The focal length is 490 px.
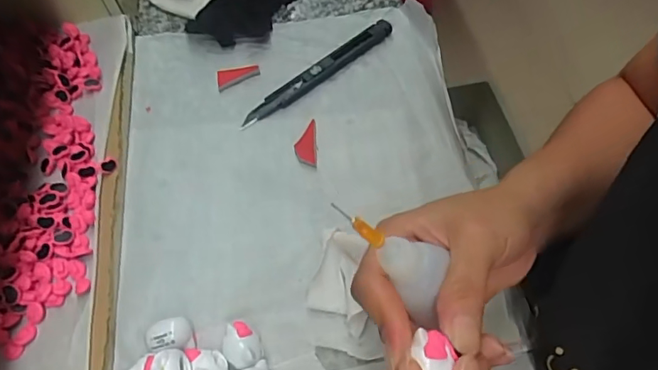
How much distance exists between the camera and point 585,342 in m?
0.23

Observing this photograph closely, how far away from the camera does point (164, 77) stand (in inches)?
15.97

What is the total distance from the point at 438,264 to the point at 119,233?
0.696ft

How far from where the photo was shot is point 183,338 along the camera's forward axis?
27.3cm

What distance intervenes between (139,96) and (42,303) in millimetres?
175

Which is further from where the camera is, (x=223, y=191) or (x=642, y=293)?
(x=223, y=191)

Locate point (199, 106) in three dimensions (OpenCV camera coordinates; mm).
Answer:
(-98, -59, 385)

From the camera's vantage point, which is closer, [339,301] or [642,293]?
[642,293]

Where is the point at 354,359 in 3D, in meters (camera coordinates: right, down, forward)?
(0.015, 0.099, 0.273)

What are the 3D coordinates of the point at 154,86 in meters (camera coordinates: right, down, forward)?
(-0.136, -0.077, 0.399)

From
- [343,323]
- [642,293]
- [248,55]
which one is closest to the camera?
[642,293]

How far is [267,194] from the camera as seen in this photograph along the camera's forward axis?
1.108 ft

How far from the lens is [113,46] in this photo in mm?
398

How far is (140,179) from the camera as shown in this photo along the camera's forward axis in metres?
0.35

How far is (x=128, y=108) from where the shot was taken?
380 millimetres

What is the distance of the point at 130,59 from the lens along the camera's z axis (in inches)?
15.82

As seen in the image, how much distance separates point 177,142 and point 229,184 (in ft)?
0.18

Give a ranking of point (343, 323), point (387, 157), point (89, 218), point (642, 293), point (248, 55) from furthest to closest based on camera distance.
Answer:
point (248, 55) > point (387, 157) > point (89, 218) > point (343, 323) > point (642, 293)

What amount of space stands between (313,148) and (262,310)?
120 millimetres

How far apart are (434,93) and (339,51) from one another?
0.277ft

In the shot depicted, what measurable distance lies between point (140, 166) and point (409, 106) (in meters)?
0.20

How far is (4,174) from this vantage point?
32.9 centimetres

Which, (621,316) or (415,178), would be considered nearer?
(621,316)
